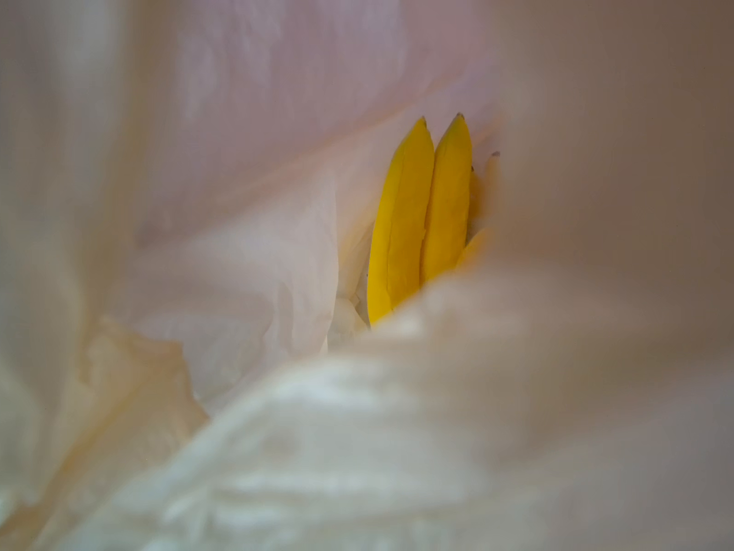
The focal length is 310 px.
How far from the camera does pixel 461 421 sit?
0.511ft

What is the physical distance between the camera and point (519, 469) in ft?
0.418

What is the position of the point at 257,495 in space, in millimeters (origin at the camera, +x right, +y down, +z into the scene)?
(-25, 47, 72)

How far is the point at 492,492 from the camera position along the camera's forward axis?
72mm

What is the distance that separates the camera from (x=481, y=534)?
82 mm

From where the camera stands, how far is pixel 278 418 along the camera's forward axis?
180mm

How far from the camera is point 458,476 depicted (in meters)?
0.150

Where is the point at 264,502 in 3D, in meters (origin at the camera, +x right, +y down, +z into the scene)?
(-0.025, 0.051, 0.077)

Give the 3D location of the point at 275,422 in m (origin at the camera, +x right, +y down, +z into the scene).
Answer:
(-0.050, 0.076, 0.175)

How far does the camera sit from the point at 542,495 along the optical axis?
14.6cm

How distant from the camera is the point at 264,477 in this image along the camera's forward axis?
7.6 centimetres

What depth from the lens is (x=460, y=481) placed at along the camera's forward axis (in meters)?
0.151
